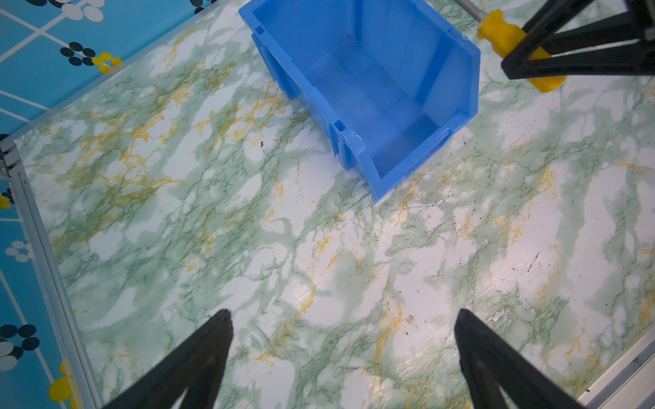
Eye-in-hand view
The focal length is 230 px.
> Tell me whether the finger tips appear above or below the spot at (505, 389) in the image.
above
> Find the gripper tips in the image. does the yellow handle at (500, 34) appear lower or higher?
higher
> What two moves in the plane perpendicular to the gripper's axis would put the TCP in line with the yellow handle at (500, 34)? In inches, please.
right by 4.4; up by 4.2
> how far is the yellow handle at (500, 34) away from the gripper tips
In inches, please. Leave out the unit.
7.7
